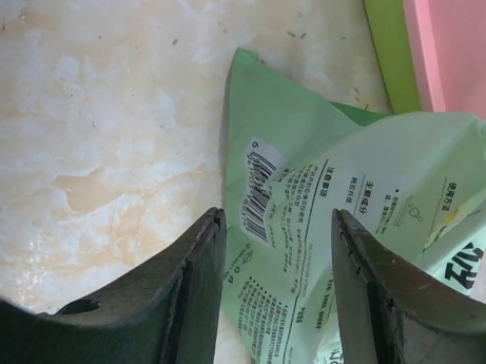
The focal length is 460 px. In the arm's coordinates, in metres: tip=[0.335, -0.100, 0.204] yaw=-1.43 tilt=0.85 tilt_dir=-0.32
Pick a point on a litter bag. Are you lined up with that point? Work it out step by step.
Litter bag: at (427, 172)
Spot straight below the gripper: (154, 158)
Error right in the image: about 0.112 m
Error up in the image: about 0.002 m
Image right, in the arm's axes = (cos(yaw), sin(yaw)) = (cos(-1.43), sin(-1.43)) = (0.140, -0.990)
Image up, in the arm's axes = (-sin(yaw), cos(yaw)) = (0.990, 0.140)
Move = error right * image right + error up * image up = 0.112 * (0.140, -0.990) + 0.002 * (0.990, 0.140) = (0.018, -0.111) m
New position = tip + move = (0.335, -0.100) + (0.018, -0.111) = (0.353, -0.211) m
Length of the move = sqrt(0.018^2 + (-0.111)^2) = 0.112 m
Lined up (within 0.02 m)? 0.112 >= 0.02, so no
